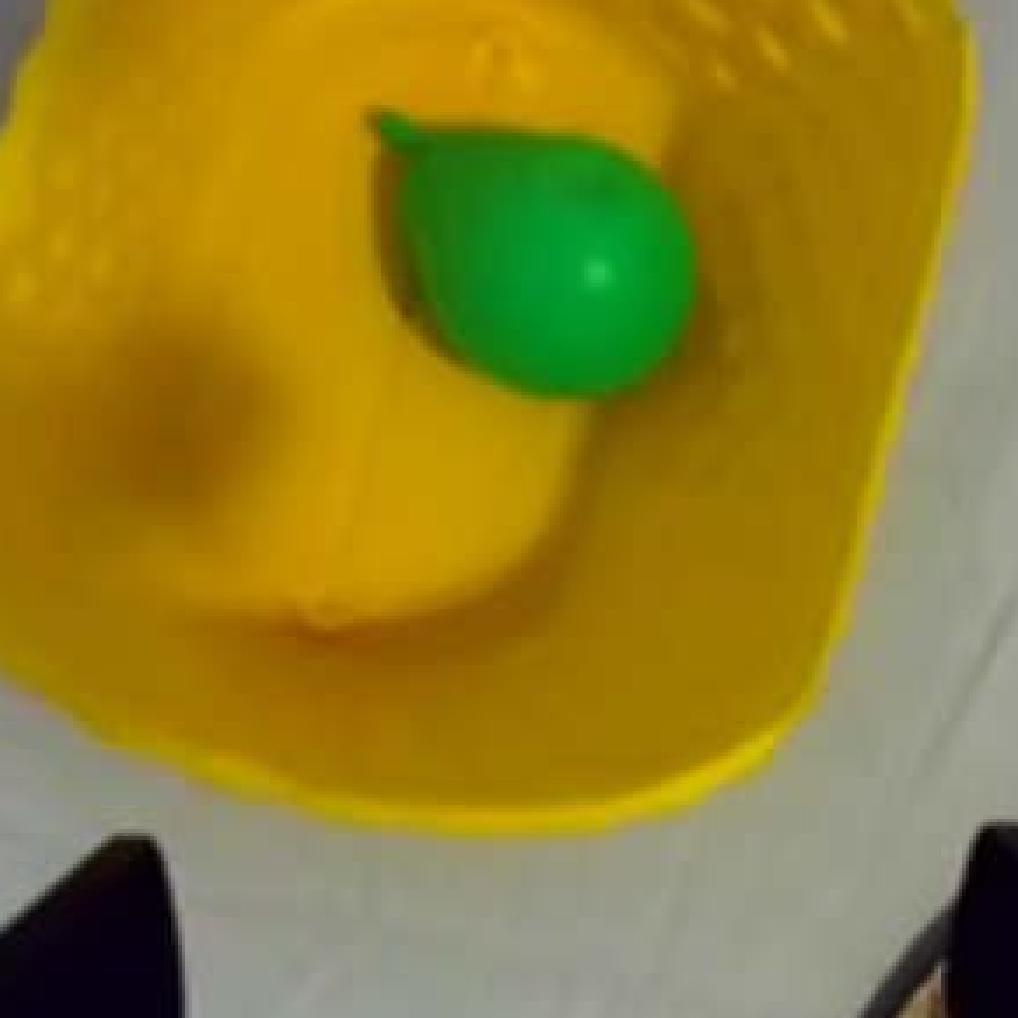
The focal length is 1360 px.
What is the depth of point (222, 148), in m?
0.34
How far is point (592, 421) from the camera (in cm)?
37.0
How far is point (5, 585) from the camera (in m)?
0.25
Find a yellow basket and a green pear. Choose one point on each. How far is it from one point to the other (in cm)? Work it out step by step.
Yellow basket: at (739, 561), depth ≈ 31.1 cm
Green pear: at (547, 257), depth ≈ 30.4 cm
Gap across the image ≈ 8.3 cm
Depth gap = 31.1 − 30.4 = 0.7 cm
Straight-line distance = √(gap across the image² + depth gap²) = √(8.3² + 0.7²) = 8.3 cm
